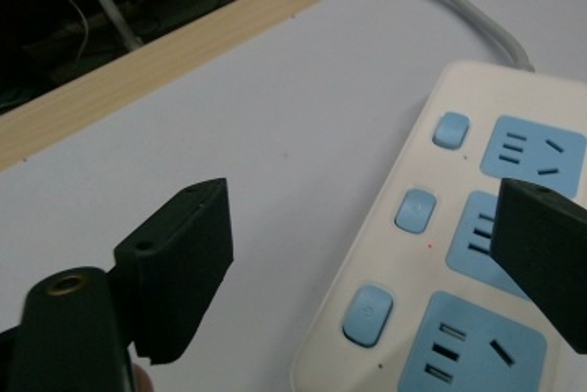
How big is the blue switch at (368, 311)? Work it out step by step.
True size ≈ 1.8 cm
Opposite edges: (355, 342), (378, 288)
Size in the image = sqrt((378 - 355)^2 + (342 - 288)^2) = 59 px
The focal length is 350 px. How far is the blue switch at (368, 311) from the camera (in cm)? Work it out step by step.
Distance from the camera = focal length * true size / size in the image = 350 * 1.8 / 59 = 10.7 cm
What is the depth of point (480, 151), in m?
0.145
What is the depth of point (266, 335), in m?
0.142
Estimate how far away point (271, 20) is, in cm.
28.0
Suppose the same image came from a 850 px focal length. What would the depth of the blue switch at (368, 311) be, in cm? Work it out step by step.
Distance from the camera = focal length * true size / size in the image = 850 * 1.8 / 59 = 25.9 cm
